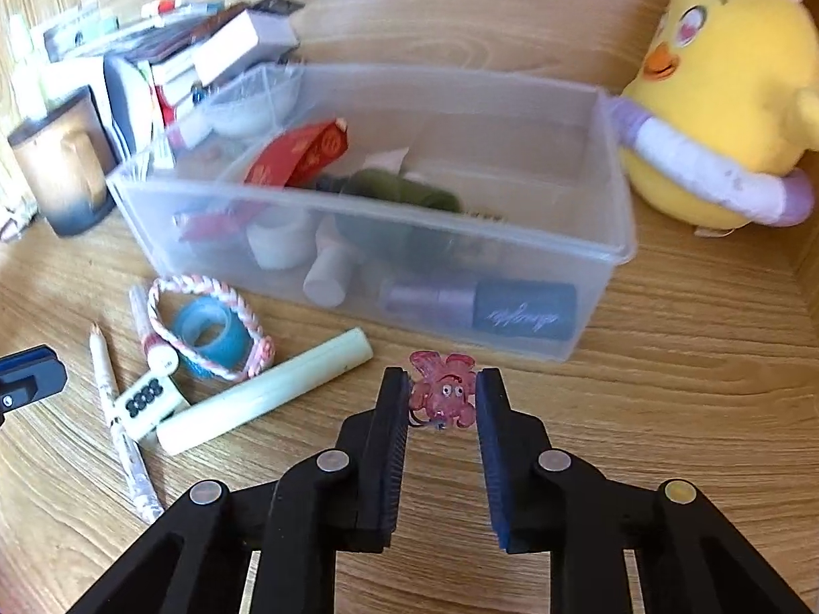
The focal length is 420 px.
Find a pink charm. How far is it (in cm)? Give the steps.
Position in the image: (446, 384)
Endpoints: (442, 359), (442, 429)
Span in pixels = 429 − 359 = 70 px
Actual span ≈ 2.2 cm
Distance from the camera = focal length × actual span / span in pixels = 420 × 2.2 / 70 = 13.2 cm
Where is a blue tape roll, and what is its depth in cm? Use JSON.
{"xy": [227, 345], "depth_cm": 17.5}
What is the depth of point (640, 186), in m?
0.23
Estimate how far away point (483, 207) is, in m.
0.26
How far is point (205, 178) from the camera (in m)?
0.25
